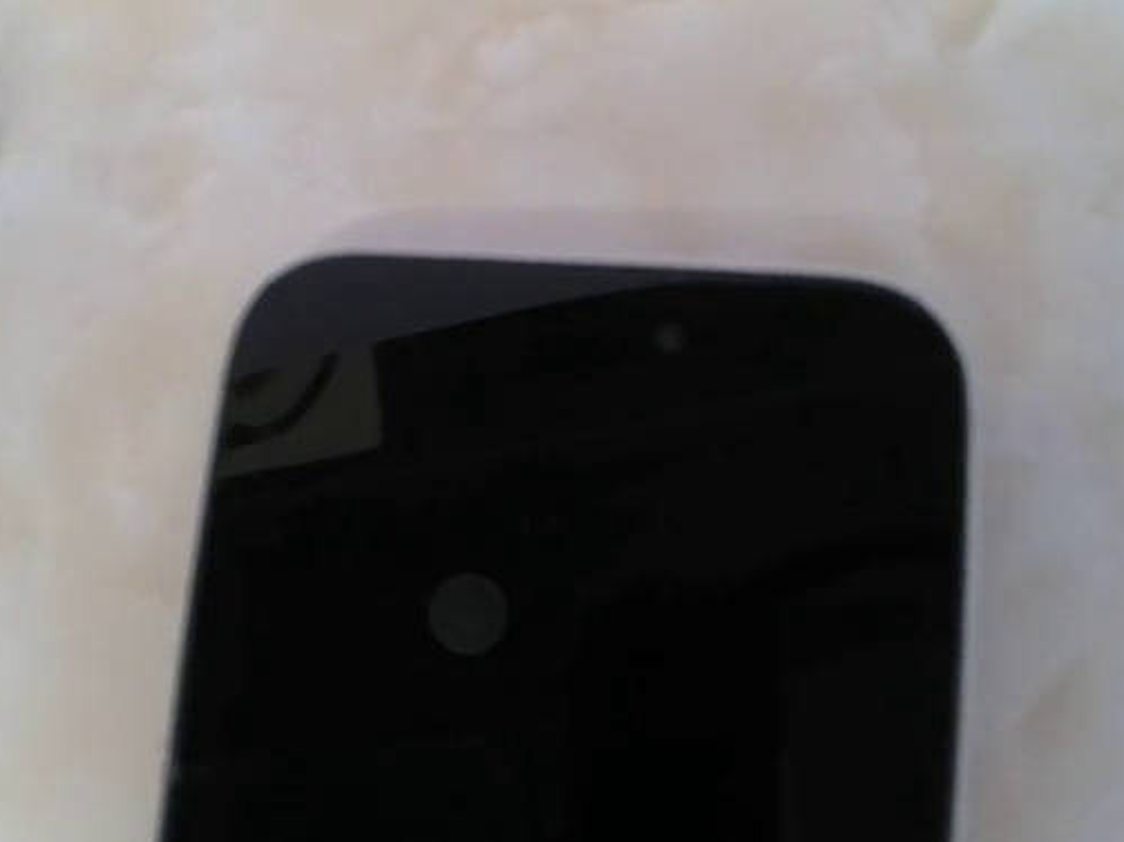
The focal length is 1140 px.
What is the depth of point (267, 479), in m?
0.101
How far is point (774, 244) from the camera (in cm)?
11.4
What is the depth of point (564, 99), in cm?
12.0
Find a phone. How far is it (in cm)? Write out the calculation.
Location: (577, 615)
Edges: (196, 588), (962, 617)
Size in pixels = sqrt((962 - 196)^2 + (617 - 588)^2) = 767 px
Physical size ≈ 6.9 cm
Depth = focal length * physical size / size in pixels = 1140 * 6.9 / 767 = 10.3 cm
